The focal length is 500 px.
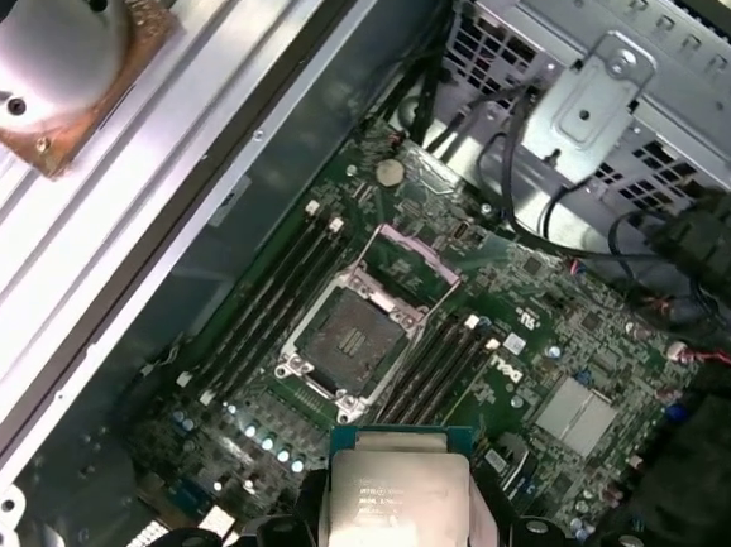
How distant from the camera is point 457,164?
14.98 inches

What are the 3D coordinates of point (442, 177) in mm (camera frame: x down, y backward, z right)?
(-70, -367, 56)

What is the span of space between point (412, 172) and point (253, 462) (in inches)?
9.39

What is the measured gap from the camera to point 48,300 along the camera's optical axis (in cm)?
38.0

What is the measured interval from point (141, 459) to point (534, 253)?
0.318 m

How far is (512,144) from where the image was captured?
0.974 feet

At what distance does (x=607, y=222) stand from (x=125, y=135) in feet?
1.232

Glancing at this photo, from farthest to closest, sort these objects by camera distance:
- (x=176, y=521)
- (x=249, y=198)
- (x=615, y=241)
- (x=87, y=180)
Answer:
(x=87, y=180), (x=615, y=241), (x=176, y=521), (x=249, y=198)

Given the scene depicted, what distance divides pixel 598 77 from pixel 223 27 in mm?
280

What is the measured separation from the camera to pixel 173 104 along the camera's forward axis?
39.3cm

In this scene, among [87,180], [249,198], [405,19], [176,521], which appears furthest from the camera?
[87,180]

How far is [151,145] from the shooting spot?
15.35 inches

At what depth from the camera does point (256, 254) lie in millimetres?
361

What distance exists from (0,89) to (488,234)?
35.4 centimetres

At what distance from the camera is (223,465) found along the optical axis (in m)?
0.353

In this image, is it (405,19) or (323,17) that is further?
(405,19)

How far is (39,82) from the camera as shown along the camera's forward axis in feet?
1.131

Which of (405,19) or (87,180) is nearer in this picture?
(405,19)

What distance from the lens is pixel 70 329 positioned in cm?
20.9

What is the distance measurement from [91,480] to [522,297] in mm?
294

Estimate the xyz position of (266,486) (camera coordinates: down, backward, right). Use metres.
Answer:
(0.152, -0.351, -0.071)

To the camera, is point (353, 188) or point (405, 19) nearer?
point (405, 19)

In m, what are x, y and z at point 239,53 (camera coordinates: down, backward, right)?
(-0.171, -0.395, -0.098)
